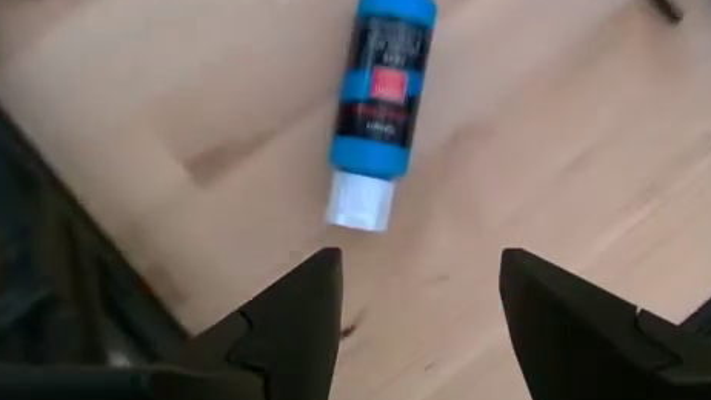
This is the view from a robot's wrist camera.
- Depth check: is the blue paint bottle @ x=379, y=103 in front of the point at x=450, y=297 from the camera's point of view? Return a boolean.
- true
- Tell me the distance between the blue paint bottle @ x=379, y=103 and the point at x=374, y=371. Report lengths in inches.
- 5 inches
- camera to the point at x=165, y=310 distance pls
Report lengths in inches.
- 9 inches
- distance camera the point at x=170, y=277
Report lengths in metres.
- 0.22 metres
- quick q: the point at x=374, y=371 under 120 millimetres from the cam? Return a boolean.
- false
